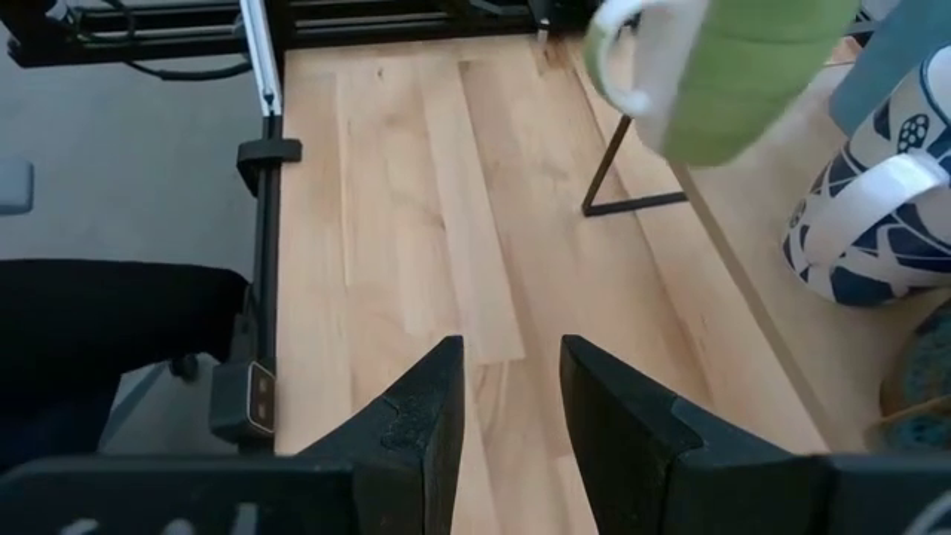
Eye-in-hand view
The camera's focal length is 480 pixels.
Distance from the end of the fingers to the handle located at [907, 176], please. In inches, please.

6.8 in.

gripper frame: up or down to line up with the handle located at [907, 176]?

Up.

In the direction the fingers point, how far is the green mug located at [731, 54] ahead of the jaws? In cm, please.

12.7 cm.

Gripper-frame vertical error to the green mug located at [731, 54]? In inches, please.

2.8 in up.

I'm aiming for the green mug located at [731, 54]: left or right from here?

Right.

